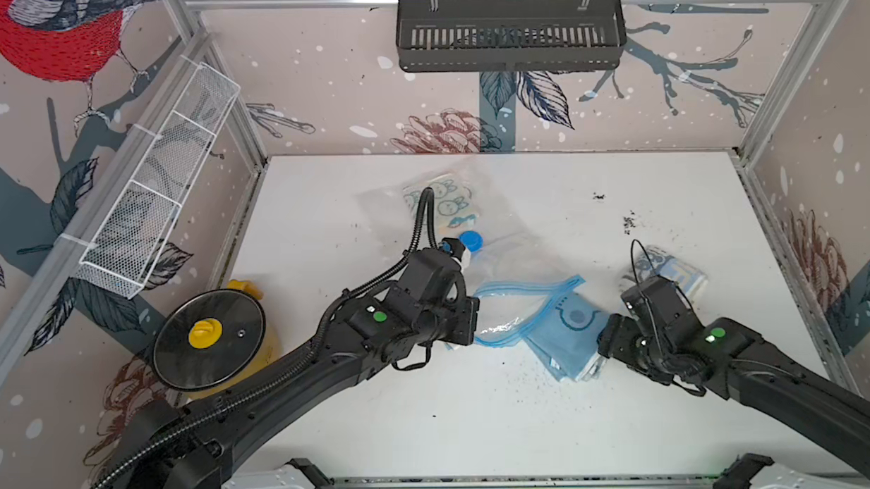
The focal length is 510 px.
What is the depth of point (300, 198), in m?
1.178
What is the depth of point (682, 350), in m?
0.611
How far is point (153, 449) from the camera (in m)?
0.402
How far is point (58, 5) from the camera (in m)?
0.707
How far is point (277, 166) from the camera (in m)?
1.222
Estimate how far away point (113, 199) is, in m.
0.711
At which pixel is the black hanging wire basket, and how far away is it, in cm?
(435, 33), 95.4 cm
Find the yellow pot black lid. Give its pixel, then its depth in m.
(209, 336), 0.791 m
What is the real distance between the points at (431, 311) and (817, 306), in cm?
82.1
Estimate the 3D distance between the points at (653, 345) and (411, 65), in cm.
61.2
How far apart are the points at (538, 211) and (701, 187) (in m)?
0.392
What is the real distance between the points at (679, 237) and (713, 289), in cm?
14.0
